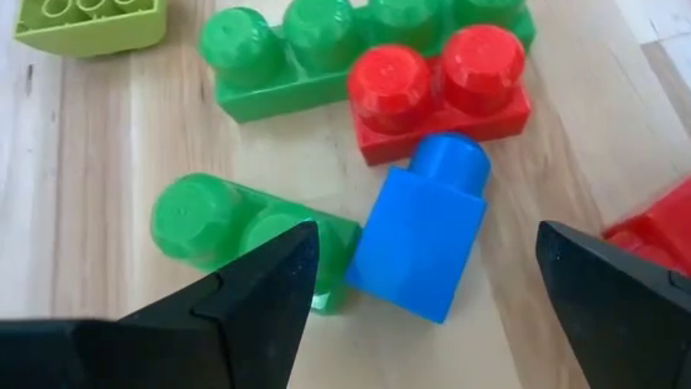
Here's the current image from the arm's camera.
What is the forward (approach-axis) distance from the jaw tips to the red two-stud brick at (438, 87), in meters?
around 0.046m
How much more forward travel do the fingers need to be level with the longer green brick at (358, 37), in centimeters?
around 5.8cm
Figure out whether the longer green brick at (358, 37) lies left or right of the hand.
left
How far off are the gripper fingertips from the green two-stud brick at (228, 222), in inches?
around 2.5in
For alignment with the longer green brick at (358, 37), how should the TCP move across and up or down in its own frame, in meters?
left by 0.025m, up by 0.051m
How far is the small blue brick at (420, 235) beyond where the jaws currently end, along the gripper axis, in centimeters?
around 0.8cm
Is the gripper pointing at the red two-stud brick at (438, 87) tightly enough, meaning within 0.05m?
yes
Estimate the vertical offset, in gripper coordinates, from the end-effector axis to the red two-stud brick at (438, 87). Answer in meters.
up by 0.035m
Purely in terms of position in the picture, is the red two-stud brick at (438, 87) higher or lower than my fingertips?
higher
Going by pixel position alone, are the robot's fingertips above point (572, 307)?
yes
